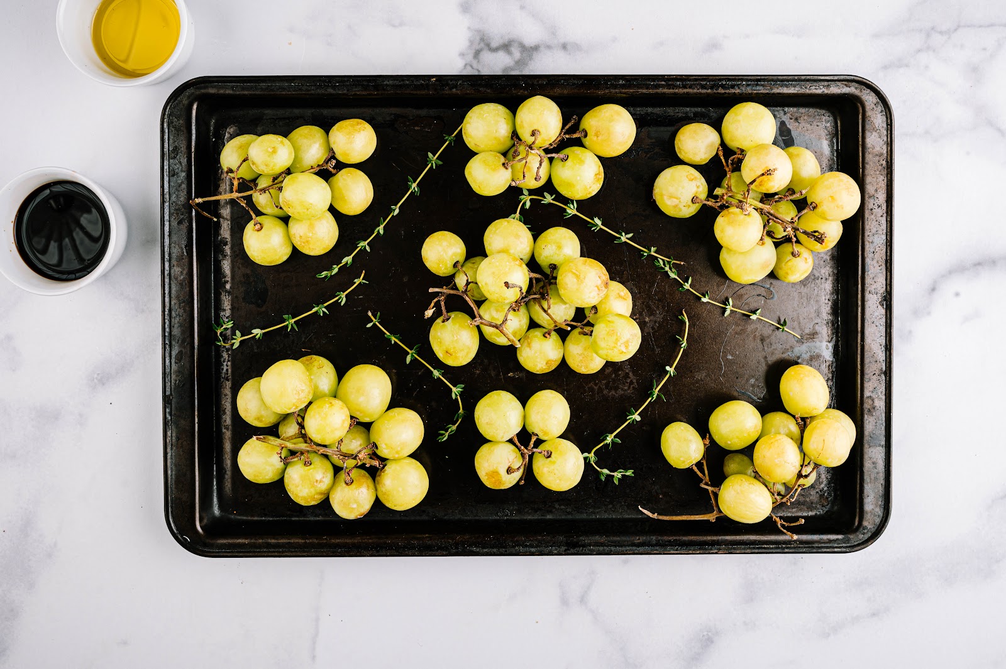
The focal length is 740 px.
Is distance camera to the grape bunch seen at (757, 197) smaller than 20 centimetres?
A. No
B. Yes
A
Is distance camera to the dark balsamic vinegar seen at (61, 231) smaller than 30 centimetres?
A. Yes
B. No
B
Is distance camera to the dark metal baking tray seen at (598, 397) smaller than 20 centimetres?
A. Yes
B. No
B
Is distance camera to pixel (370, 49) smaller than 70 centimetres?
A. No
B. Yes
B
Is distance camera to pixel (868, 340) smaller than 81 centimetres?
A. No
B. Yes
B
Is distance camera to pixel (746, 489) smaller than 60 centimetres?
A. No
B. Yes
B
